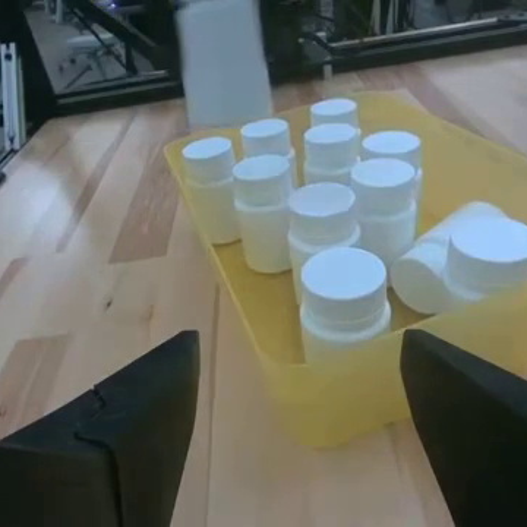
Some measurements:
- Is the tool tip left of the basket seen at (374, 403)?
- yes
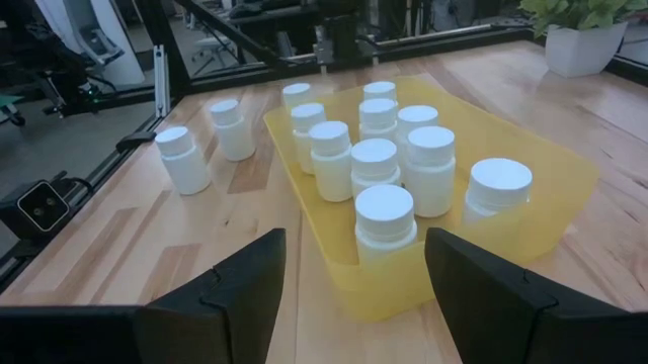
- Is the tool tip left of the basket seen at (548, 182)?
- yes
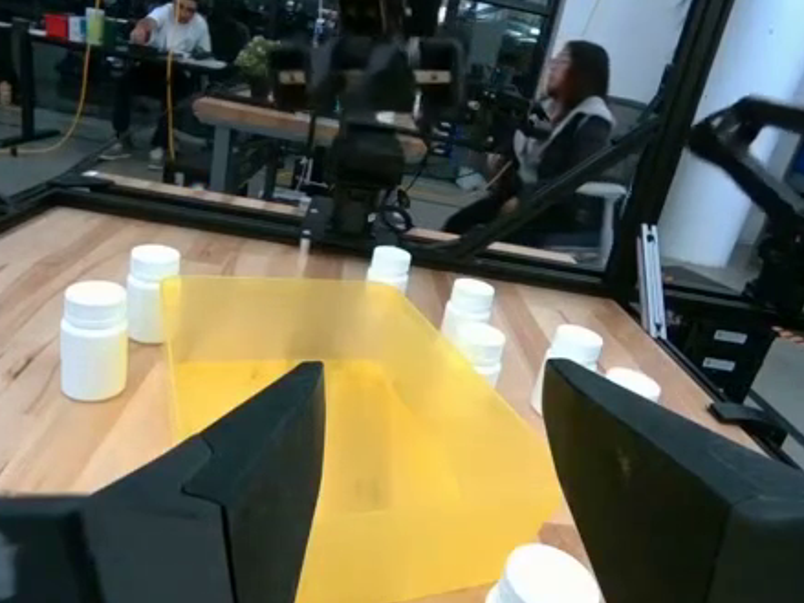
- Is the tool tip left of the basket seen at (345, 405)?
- no
